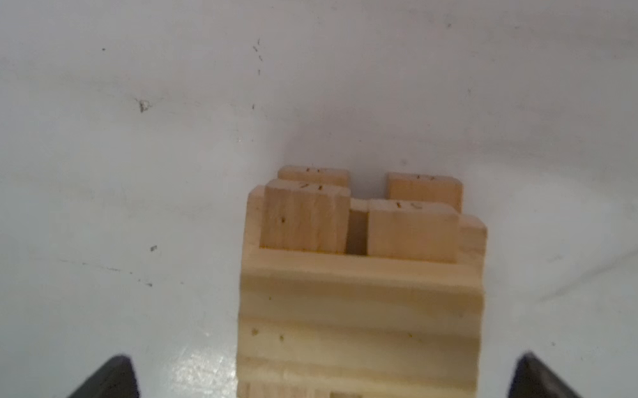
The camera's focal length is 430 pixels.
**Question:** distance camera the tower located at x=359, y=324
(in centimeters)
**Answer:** 11.0cm

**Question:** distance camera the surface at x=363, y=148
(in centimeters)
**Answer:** 15.8cm

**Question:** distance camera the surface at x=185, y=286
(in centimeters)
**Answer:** 17.5cm

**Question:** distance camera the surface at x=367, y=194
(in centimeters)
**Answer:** 16.1cm

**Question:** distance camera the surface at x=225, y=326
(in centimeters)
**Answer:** 17.7cm

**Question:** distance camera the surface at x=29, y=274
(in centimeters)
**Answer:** 18.0cm

